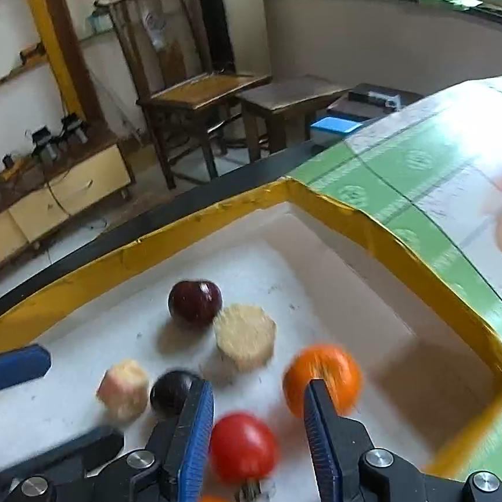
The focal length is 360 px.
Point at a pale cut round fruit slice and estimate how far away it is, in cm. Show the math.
Pixel: (244, 332)
Edge pixels: (221, 310), (269, 358)
Span in pixels = sqrt((269 - 221)**2 + (358 - 310)**2) = 68 px
Actual span ~ 3.5 cm
Distance from the camera = focal length * actual span / span in pixels = 360 * 3.5 / 68 = 18.5 cm
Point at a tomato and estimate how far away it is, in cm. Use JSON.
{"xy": [244, 447], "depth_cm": 13.7}
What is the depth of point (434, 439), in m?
0.149
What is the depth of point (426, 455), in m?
0.145
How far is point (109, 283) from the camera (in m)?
0.207
